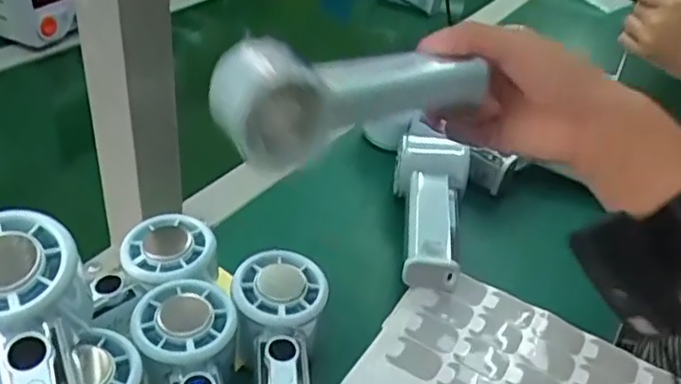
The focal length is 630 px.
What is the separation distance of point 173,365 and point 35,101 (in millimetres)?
513

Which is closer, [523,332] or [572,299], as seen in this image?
[523,332]

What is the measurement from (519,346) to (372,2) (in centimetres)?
71.4

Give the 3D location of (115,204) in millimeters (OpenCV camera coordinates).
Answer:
(-156, 9, 439)

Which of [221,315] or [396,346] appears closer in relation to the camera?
[221,315]

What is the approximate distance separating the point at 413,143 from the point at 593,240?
21.7 centimetres

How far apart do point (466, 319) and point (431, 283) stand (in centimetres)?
3.6

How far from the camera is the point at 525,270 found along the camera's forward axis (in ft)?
2.081

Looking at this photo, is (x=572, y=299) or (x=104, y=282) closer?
(x=104, y=282)

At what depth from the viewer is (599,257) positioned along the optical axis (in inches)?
13.10

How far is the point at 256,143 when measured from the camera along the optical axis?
13.35 inches

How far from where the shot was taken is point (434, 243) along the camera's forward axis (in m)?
0.454

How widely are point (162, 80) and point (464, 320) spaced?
258 millimetres

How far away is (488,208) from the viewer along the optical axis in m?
0.582

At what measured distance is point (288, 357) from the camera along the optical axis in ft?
1.153

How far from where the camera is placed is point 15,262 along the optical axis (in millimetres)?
287

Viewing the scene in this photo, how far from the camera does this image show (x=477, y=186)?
59.0 cm

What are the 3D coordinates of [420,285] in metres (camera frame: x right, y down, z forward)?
(0.058, 0.068, 0.461)

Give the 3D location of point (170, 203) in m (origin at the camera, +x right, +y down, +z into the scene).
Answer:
(-0.118, 0.008, 0.439)

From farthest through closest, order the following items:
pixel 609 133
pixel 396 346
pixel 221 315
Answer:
pixel 396 346 → pixel 221 315 → pixel 609 133

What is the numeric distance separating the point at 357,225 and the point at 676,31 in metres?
0.354

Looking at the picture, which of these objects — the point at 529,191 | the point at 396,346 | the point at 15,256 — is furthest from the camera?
the point at 529,191

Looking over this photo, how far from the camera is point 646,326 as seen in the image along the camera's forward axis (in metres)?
0.337
